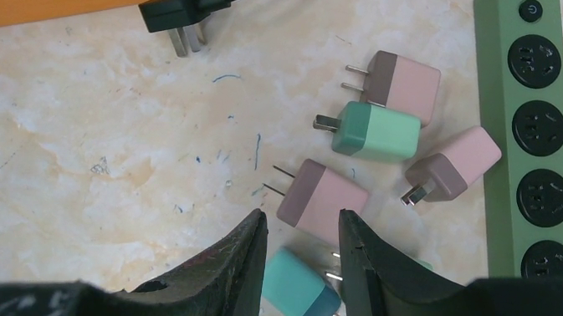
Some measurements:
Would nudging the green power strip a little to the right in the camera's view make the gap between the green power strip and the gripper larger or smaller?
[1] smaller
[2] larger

[2] larger

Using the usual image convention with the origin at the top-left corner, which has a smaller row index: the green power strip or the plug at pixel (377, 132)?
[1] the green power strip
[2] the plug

[2] the plug

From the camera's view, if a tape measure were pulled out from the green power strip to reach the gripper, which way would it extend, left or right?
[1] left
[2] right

[1] left

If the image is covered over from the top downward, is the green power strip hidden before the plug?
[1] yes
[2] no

[2] no

